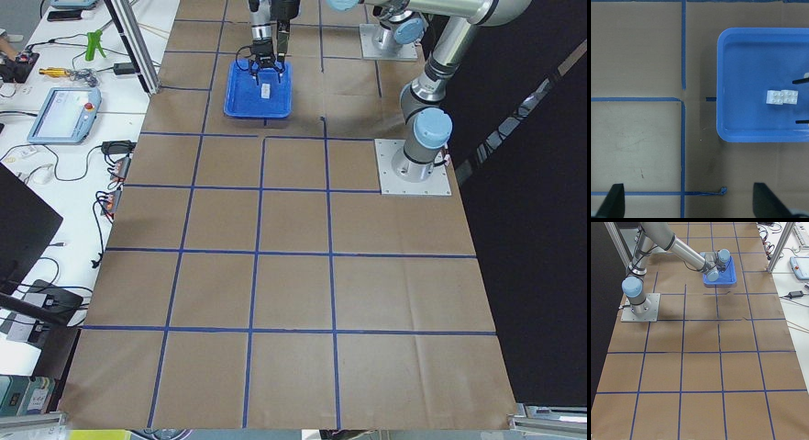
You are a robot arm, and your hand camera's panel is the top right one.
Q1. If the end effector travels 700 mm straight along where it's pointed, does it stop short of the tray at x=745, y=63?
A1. nope

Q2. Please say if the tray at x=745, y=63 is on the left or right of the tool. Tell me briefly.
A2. The tray at x=745, y=63 lies to the gripper's right.

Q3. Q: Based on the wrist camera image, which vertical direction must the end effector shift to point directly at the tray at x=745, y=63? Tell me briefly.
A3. In the gripper's camera frame, the direction toward the tray at x=745, y=63 is up.

